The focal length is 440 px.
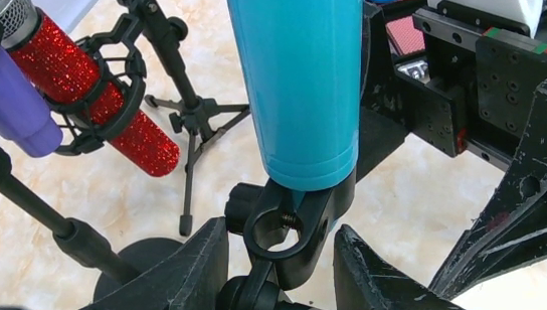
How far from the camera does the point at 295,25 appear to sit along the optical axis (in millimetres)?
99

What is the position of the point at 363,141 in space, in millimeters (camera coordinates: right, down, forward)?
(56, -8, 272)

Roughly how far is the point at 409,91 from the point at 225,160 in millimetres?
262

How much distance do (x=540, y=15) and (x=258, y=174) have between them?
0.314 m

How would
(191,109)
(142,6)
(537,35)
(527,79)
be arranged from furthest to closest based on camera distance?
(191,109) > (142,6) > (537,35) > (527,79)

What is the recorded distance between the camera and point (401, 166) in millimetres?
443

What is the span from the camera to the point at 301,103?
0.113 m

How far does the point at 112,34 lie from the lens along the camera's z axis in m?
0.341

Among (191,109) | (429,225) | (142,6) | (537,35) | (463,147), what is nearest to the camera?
(537,35)

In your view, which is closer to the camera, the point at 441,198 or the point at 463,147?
the point at 463,147

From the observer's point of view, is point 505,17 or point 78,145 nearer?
point 505,17

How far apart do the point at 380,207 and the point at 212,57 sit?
0.301m

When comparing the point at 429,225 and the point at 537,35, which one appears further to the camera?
the point at 429,225

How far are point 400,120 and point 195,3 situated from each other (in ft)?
1.506

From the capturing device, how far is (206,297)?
8.8cm

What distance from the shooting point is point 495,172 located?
42.2 centimetres

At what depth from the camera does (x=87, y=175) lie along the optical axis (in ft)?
1.654

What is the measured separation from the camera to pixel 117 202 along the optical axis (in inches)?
18.78

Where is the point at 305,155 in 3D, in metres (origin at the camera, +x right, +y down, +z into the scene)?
(0.009, 0.000, 0.124)

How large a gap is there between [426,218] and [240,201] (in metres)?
0.315

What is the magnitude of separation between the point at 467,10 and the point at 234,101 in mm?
357

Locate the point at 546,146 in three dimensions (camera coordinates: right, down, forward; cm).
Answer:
(10.7, -0.3, 16.7)

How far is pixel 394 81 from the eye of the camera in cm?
26.7
